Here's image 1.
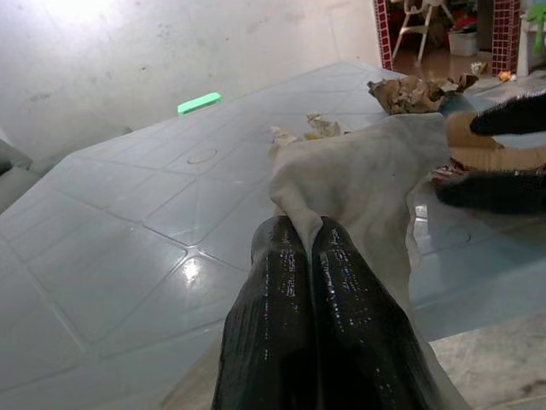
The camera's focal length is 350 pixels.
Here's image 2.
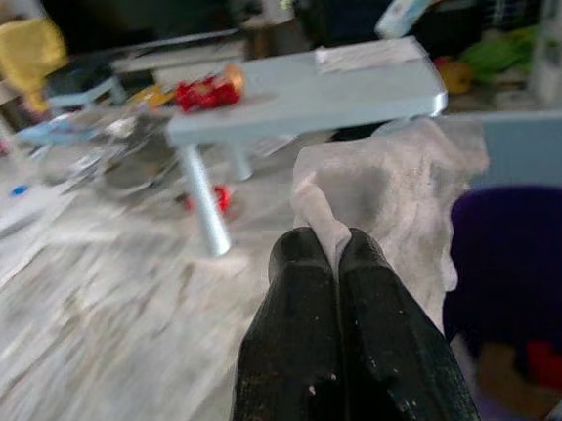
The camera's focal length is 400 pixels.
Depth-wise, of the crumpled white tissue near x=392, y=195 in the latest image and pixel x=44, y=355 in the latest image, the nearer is the crumpled white tissue near x=392, y=195 in the latest image.
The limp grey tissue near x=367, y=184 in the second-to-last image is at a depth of 12.0 cm.
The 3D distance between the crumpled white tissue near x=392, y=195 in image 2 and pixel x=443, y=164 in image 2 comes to 2.2 cm.
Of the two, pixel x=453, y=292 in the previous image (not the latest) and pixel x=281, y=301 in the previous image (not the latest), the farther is pixel x=453, y=292 in the previous image (not the latest).
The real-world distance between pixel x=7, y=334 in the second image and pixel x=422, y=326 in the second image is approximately 141.3 cm.
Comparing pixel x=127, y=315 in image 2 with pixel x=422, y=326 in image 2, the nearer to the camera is pixel x=422, y=326 in image 2.
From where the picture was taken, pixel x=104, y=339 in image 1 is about 24.1 cm away.
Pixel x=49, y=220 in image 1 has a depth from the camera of 49.2 cm.
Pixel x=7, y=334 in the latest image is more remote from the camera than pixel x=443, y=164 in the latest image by 104.1 cm.
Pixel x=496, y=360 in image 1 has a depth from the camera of 84.1 cm.
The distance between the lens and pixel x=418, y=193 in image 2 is 11.9 cm.
